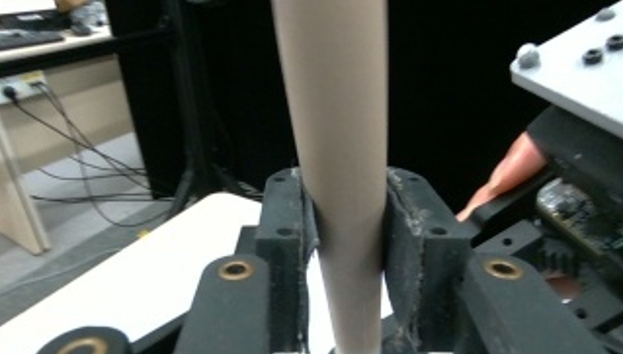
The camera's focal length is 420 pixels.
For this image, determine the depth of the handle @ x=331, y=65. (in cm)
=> 7.1 cm
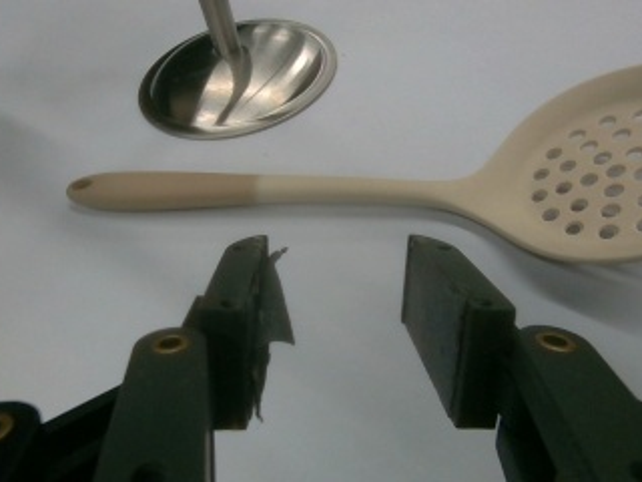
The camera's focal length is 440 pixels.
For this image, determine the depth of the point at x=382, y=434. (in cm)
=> 16.6 cm
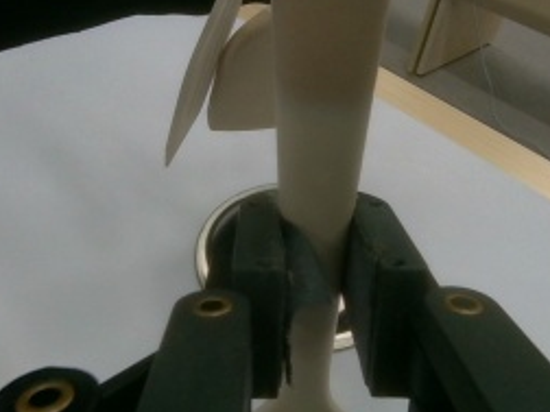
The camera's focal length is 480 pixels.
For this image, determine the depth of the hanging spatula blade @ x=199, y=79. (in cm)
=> 24.6 cm
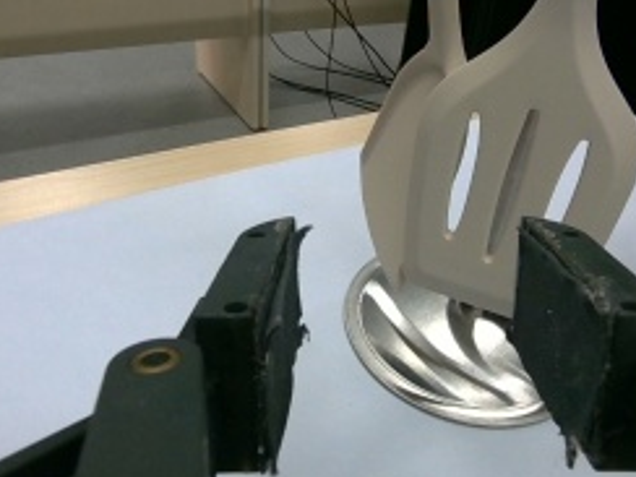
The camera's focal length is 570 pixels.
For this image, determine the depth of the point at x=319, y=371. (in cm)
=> 29.6 cm
